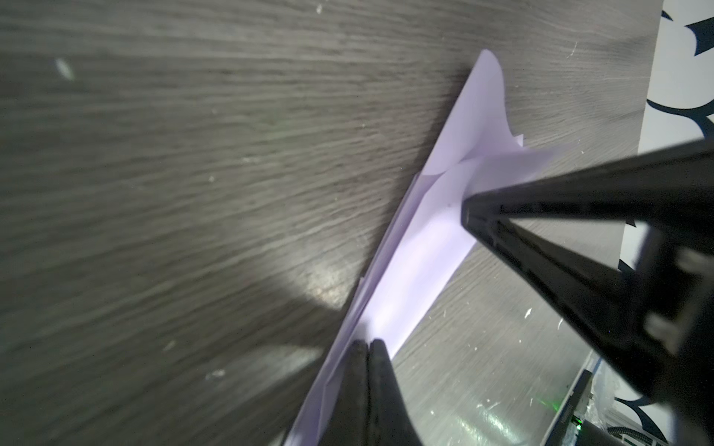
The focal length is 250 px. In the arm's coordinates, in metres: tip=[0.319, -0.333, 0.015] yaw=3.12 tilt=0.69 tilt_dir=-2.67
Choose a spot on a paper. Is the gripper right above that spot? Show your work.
Paper: at (417, 270)
Going straight down, the gripper lands at: (356, 351)
Offset right in the picture ≈ 0.029 m
Offset up in the picture ≈ 0.026 m
Picture right, in the arm's axes = (cos(yaw), sin(yaw)) = (cos(3.12), sin(3.12)) = (-1.000, 0.022)
Picture up, in the arm's axes = (-sin(yaw), cos(yaw)) = (-0.022, -1.000)
Move = offset right * picture right + offset up * picture up = 0.029 * (-1.000, 0.022) + 0.026 * (-0.022, -1.000) = (-0.030, -0.025) m
Target = tip + move = (0.319, -0.333) + (-0.030, -0.025) = (0.289, -0.358) m
Distance to move = sqrt((-0.030)^2 + (-0.025)^2) = 0.039 m
Lined up (within 0.02 m)? 0.039 >= 0.02, so no
